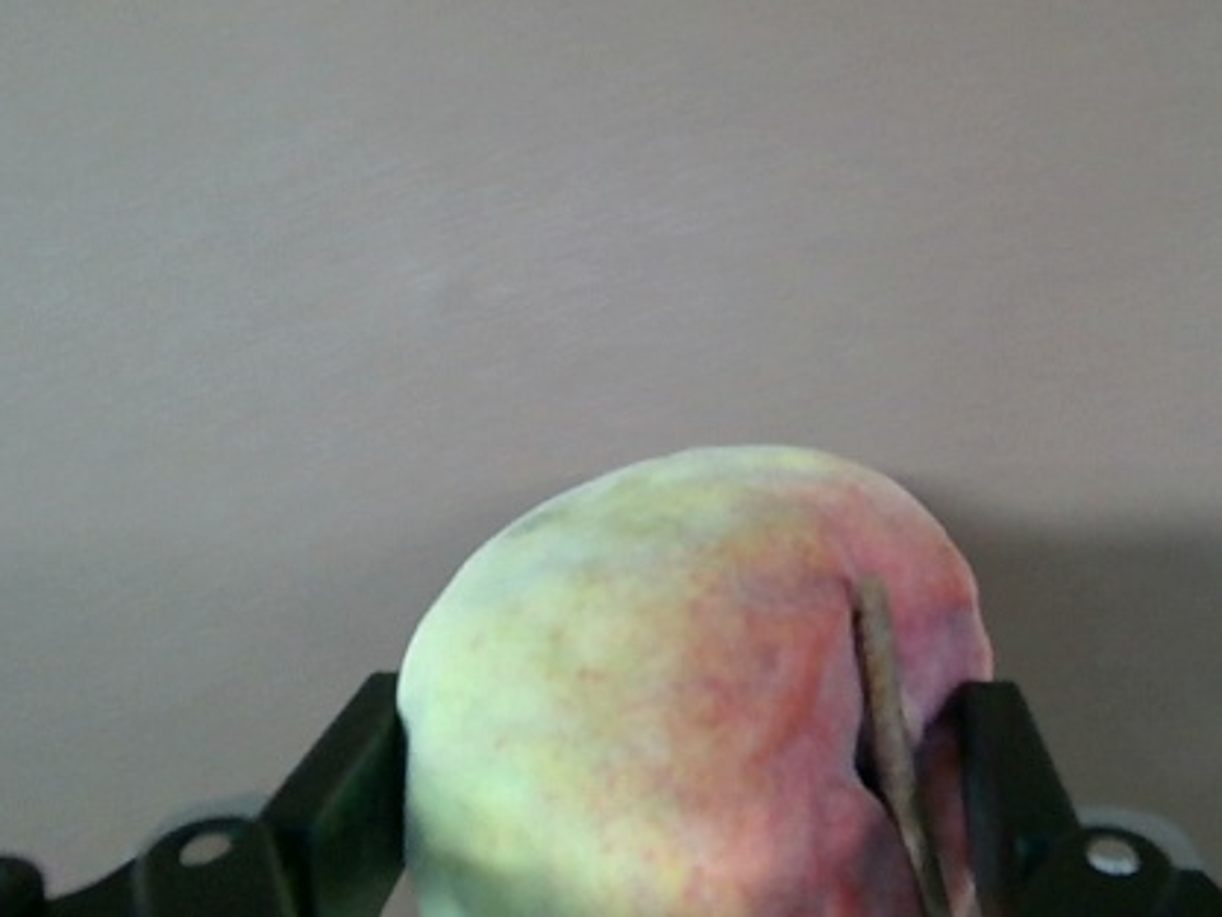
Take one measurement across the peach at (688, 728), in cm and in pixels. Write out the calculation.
Real size ~ 6.3 cm
Endpoints: (406, 728), (941, 728)
Apparent size = 941 - 406 = 535 px
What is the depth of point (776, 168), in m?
0.20
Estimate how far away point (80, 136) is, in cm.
20.7
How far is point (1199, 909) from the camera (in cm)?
10.8
